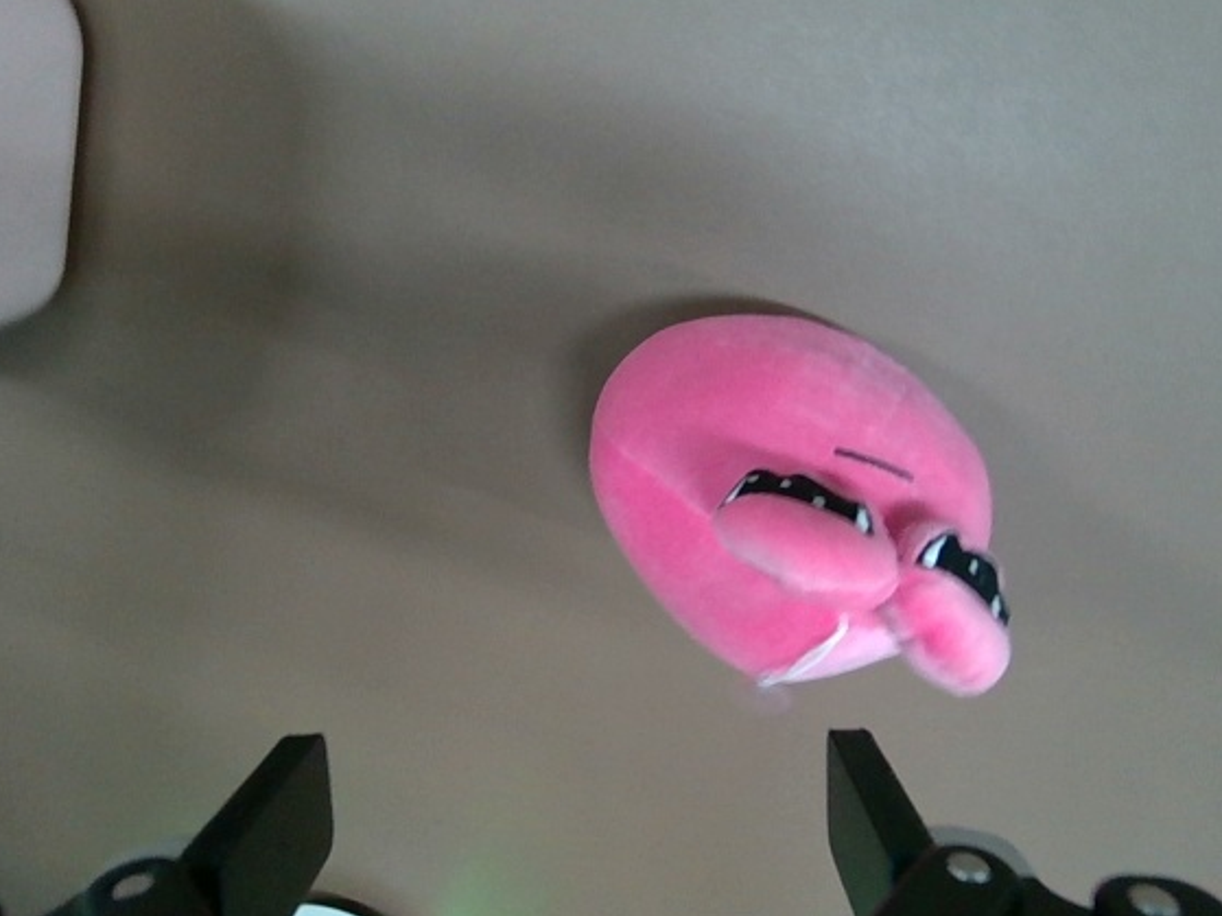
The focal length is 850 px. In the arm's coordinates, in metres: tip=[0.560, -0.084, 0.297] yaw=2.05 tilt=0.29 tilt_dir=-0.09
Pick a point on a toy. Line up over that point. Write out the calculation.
Toy: at (792, 495)
Spot straight below the gripper: (674, 428)
Gap right in the image ~ 0.044 m
Gap up in the image ~ -0.002 m
Image right, in the arm's axes = (cos(yaw), sin(yaw)) = (cos(2.05), sin(2.05)) = (-0.461, 0.887)
Image up, in the arm's axes = (-sin(yaw), cos(yaw)) = (-0.887, -0.461)
Move = gap right * image right + gap up * image up = 0.044 * (-0.461, 0.887) + (-0.002) * (-0.887, -0.461) = (-0.019, 0.040) m
Goal = tip + move = (0.560, -0.084) + (-0.019, 0.040) = (0.541, -0.044) m
Length of the move = sqrt((-0.019)**2 + 0.040**2) = 0.044 m
Already lined up (within 0.02 m)? 0.044 >= 0.02, so no
